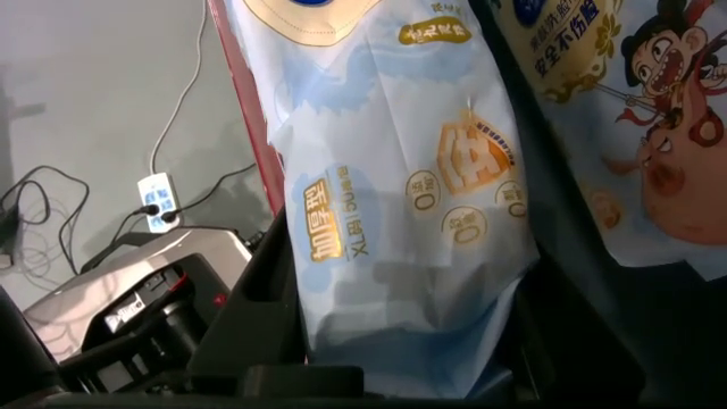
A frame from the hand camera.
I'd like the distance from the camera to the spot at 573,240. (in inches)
7.6 in
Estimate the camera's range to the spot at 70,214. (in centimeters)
115.7 cm
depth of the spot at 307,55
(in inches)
3.7 in
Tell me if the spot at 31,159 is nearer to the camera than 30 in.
No
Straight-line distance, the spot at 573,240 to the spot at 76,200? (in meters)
1.406 m
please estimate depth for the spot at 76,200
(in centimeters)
116.7 cm
